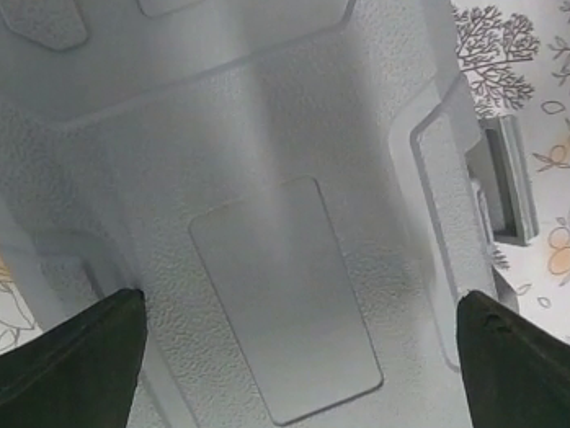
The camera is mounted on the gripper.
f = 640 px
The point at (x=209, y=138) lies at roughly 0.15 m from the camera.
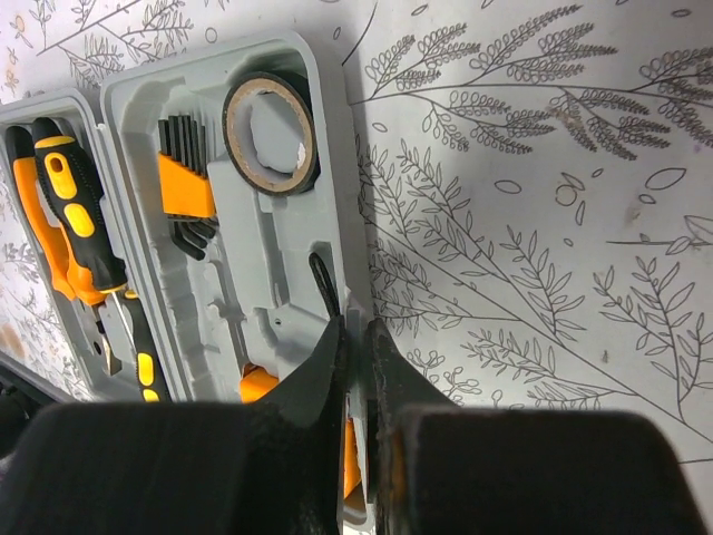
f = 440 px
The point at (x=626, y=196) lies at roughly 0.12 m from the camera.
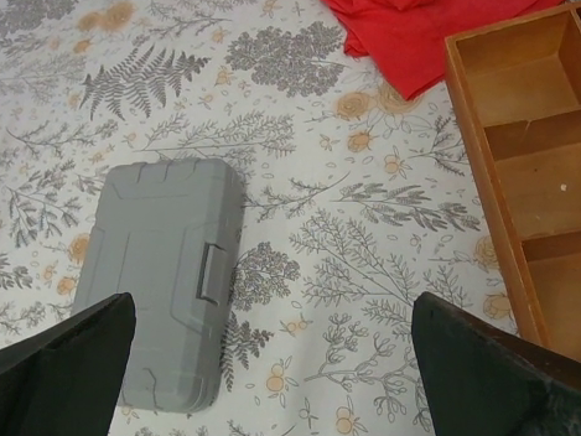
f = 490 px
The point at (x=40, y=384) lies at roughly 0.09 m from the camera.
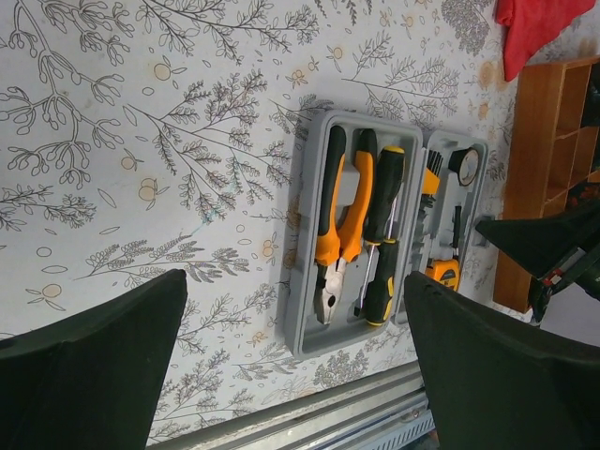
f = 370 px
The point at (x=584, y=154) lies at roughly 0.56 m from the camera.
